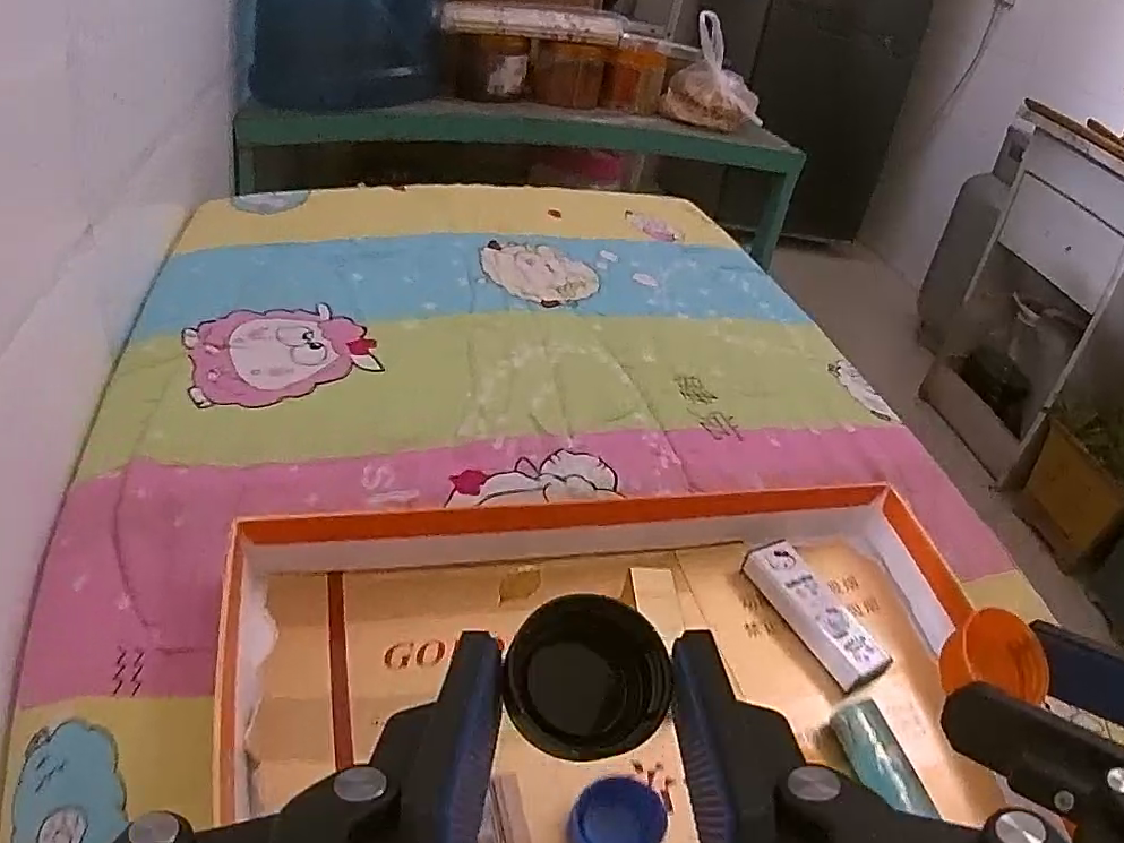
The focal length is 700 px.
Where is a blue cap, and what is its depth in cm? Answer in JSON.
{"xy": [618, 819], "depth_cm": 20.1}
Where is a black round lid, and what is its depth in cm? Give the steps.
Pixel: (588, 674)
Edge pixels: (588, 594), (588, 762)
Apparent size = 762 - 594 = 168 px
Actual size ~ 3.1 cm
Depth = focal length * actual size / apparent size = 700 * 3.1 / 168 = 12.9 cm
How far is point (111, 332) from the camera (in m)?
0.35
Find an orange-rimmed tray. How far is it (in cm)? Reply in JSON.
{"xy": [565, 512], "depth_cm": 27.8}
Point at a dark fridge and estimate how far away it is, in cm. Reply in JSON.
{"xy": [837, 10], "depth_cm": 156.2}
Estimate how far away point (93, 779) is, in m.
0.18
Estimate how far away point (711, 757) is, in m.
0.09
